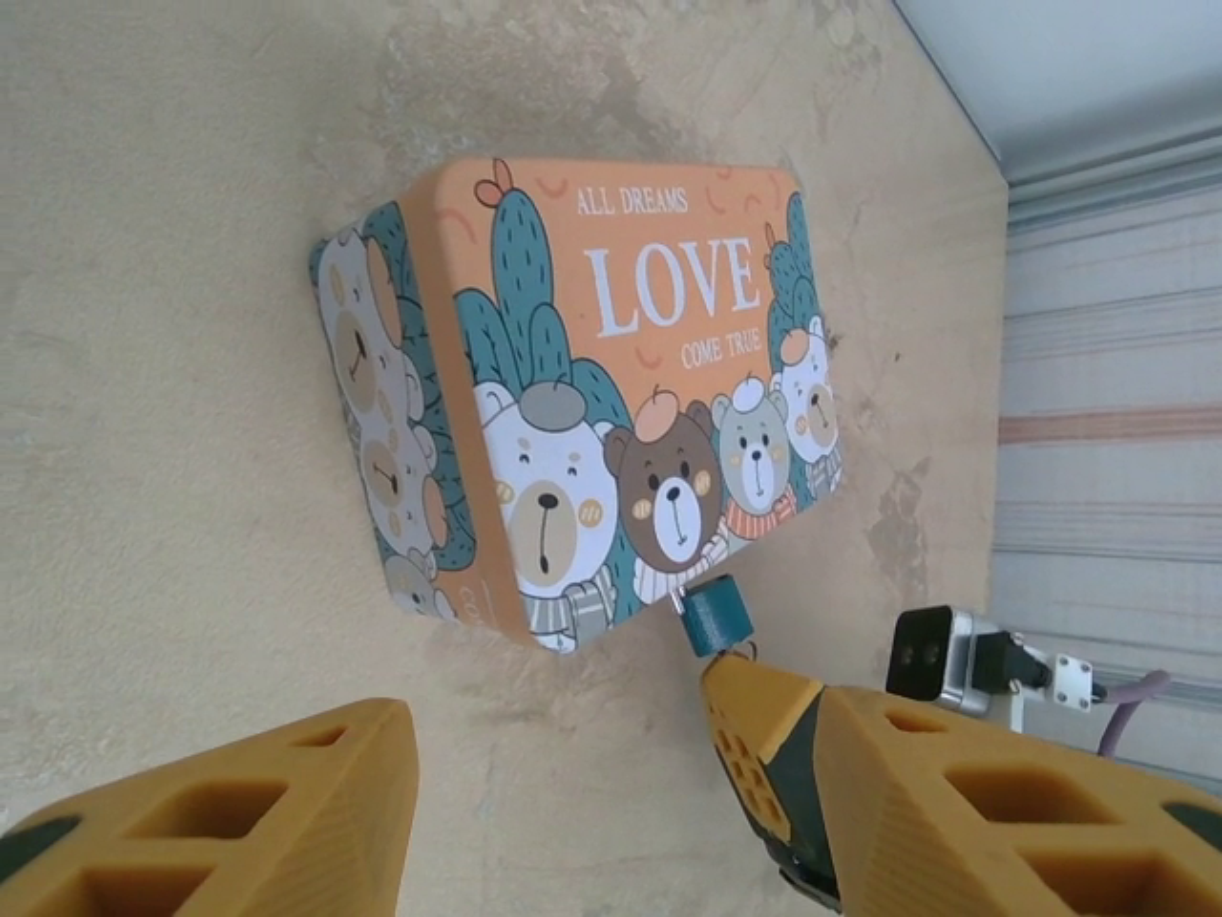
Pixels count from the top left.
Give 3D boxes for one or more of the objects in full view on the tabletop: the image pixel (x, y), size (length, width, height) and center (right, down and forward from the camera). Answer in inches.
orange bear print box: [571, 390]; [6.7, 4.9, 2.9]; [0.0, -1.1, 10.4] in

